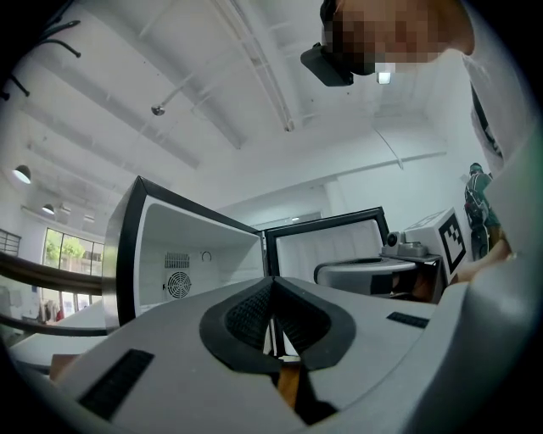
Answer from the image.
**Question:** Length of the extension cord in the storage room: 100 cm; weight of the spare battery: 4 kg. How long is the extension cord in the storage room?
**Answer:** The extension cord is 100 cm long.

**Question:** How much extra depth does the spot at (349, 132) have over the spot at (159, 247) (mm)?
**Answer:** approx. 1899mm

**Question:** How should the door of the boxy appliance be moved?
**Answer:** Swing it gently around its hinge by its outer edge, keeping fingers and gripper jaws clear of the gap.

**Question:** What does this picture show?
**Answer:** A wide-angle view past black gripper jaws shows an open, white-lined appliance like a small fridge in a bright white room, with a person leaning in at the upper right.

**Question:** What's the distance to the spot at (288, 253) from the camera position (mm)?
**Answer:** approx. 525mm

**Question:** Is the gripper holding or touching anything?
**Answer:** Nothing that can be seen

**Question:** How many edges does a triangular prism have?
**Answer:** Nine edges

